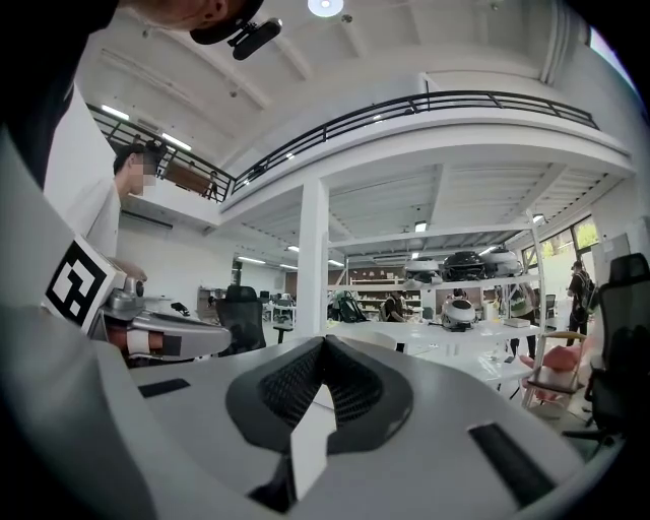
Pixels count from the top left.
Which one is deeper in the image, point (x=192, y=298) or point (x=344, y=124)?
Point (x=192, y=298)
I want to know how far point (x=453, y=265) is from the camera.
About 101cm
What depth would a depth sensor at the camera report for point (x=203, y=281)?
About 340cm
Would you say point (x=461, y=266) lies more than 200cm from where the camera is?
No
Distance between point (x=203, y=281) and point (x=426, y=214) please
About 542cm
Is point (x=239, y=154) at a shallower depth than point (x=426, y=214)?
No
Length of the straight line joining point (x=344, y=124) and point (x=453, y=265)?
About 228cm
